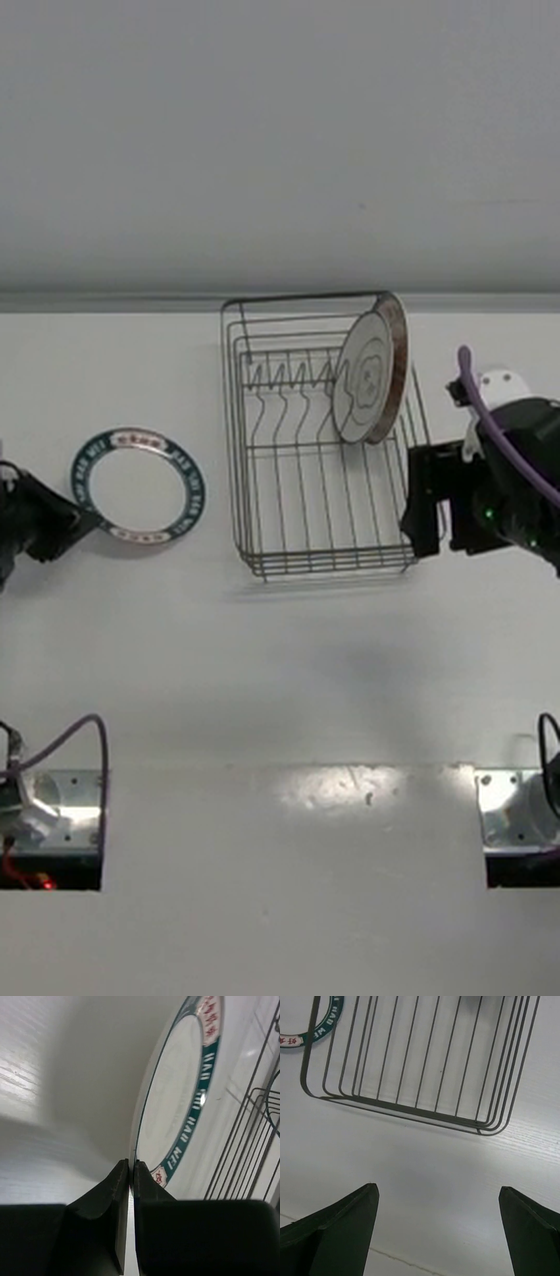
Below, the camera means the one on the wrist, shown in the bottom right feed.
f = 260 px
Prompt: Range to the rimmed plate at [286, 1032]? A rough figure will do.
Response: 42 cm

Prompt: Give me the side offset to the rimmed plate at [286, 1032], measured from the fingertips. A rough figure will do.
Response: left: 25 cm

